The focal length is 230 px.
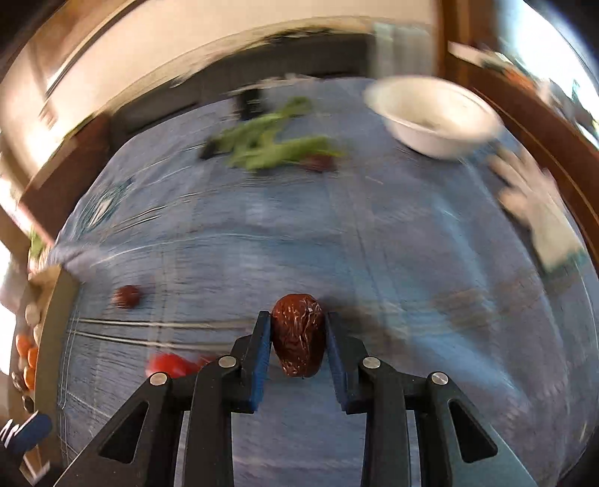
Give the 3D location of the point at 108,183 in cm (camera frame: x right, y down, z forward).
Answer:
(-39.4, -15.8, 34.3)

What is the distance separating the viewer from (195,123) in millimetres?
387

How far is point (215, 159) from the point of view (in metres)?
0.26

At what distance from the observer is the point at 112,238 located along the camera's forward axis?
0.23 m

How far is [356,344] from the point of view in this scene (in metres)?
0.09

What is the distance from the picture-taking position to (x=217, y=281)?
0.15m

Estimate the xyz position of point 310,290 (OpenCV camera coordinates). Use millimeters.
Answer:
(8, 19, 136)

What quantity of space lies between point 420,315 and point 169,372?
148mm

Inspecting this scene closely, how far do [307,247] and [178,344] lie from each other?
0.11 meters

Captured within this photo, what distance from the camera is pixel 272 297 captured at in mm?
141

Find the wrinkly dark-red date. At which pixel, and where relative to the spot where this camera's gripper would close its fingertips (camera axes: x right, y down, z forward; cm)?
(298, 333), offset (0.0, -0.1, -2.3)

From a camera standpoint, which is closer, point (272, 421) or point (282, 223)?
point (272, 421)

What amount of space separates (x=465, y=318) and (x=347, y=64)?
1.18 metres

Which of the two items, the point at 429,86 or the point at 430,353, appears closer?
the point at 430,353

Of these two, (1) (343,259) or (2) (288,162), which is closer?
(1) (343,259)

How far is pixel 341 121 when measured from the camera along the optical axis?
0.26 metres

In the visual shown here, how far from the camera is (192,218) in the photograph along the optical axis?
19.4cm

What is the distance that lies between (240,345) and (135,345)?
11.8 cm
